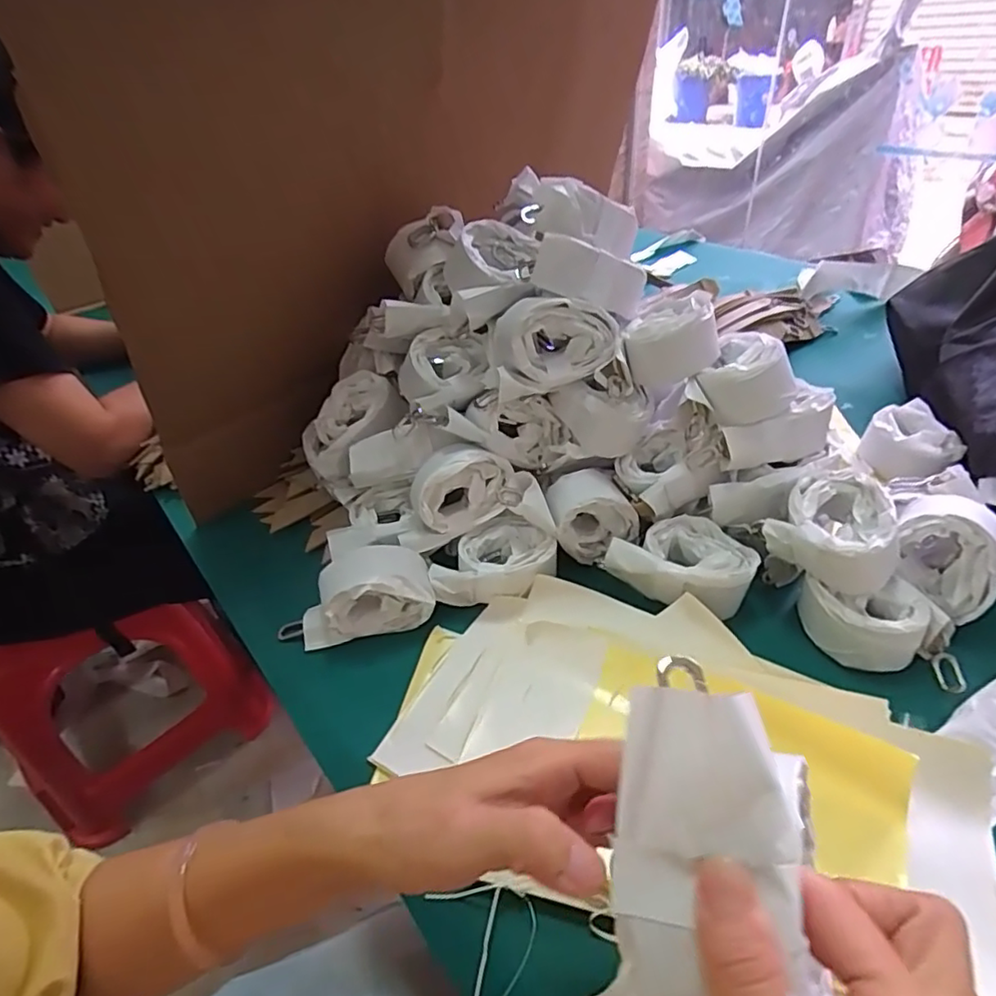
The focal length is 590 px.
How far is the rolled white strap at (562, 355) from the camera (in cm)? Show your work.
Endpoints: (487, 345), (620, 345)
Real size ≈ 11.4 cm
Size in the image = 620 − 487 = 133 px
Depth = focal length × real size / size in the image = 590 × 11.4 / 133 = 50.6 cm
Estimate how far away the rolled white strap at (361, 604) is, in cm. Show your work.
Endpoints: (301, 620), (434, 592)
Real size ≈ 11.6 cm
Size in the image = √((434 − 301)² + (620 − 592)²) = 136 px
Depth = focal length × real size / size in the image = 590 × 11.6 / 136 = 50.3 cm
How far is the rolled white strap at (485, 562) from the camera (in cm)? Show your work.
Endpoints: (435, 598), (554, 537)
Real size ≈ 12.0 cm
Size in the image = √((554 − 435)² + (598 − 537)²) = 134 px
Depth = focal length × real size / size in the image = 590 × 12.0 / 134 = 52.8 cm
